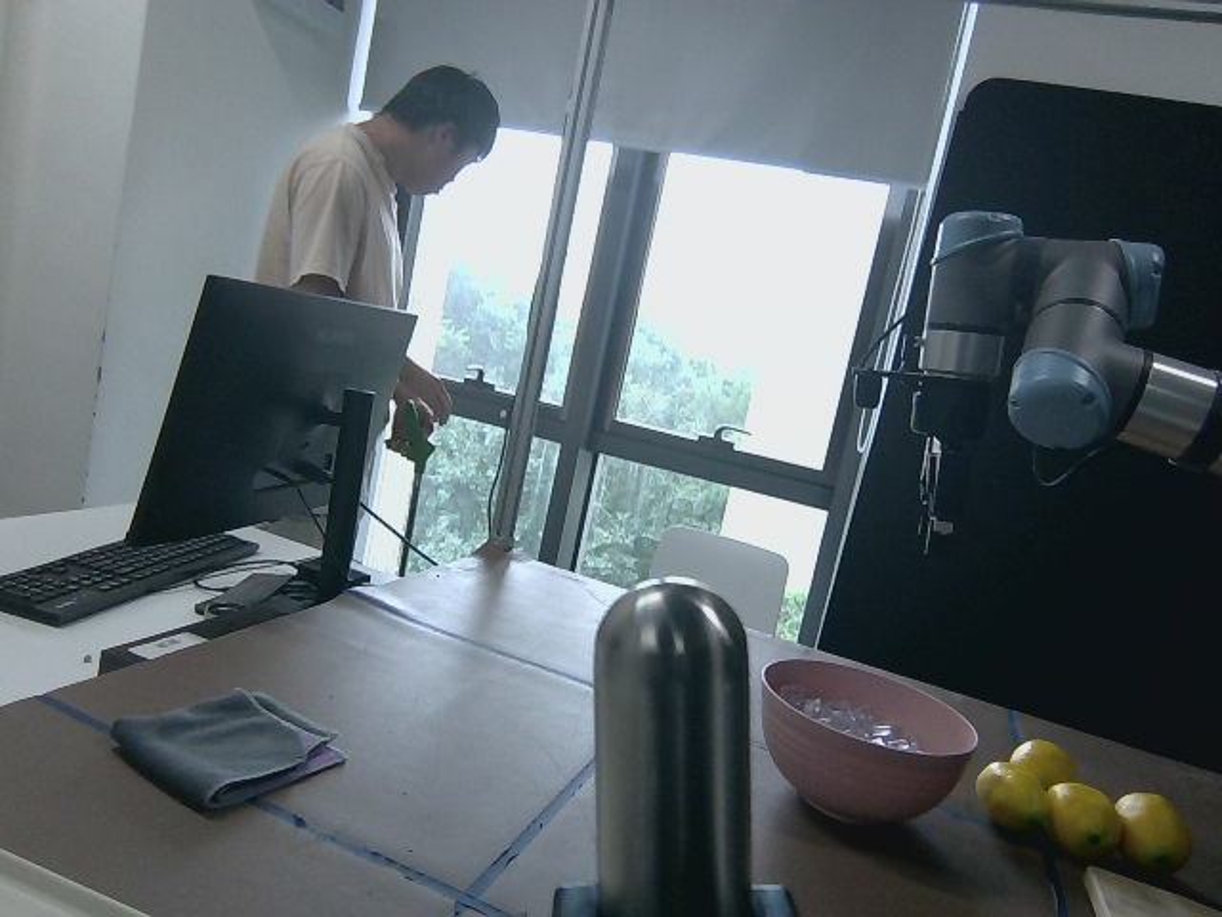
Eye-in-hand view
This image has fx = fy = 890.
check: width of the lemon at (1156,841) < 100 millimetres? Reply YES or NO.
YES
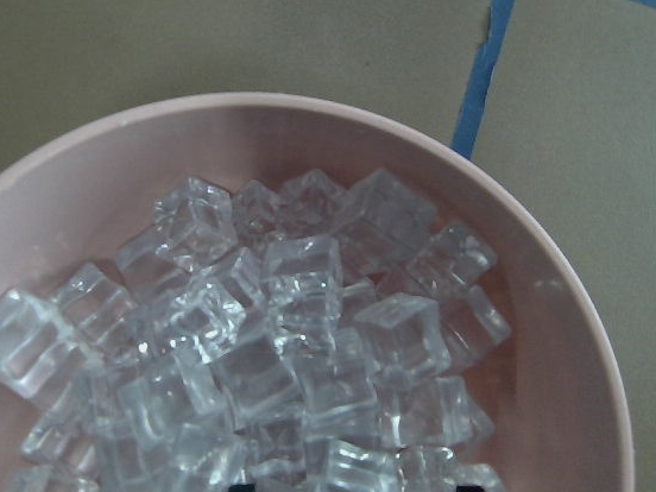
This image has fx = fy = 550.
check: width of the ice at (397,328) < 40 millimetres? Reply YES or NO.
YES
